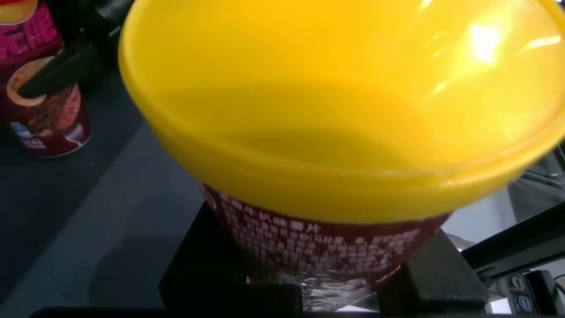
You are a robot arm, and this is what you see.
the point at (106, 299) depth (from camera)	22.7 centimetres
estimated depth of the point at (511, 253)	27.4 centimetres
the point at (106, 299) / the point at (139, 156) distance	14.1 centimetres
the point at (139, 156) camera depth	30.9 centimetres
